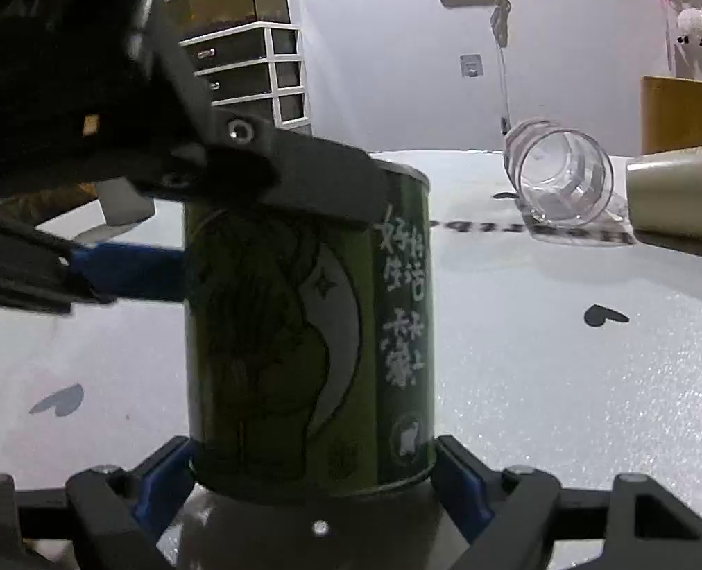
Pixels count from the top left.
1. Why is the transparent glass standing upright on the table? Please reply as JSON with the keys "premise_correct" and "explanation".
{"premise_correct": false, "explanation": "The transparent glass isn't standing upright; it is lying on its side."}
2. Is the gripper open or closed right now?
Open, around the can
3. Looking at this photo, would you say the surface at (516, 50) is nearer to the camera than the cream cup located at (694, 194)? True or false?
False.
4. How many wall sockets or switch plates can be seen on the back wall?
One
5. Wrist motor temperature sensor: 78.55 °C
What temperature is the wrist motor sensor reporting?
78.55 °C
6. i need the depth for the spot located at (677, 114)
About 33.6 cm.
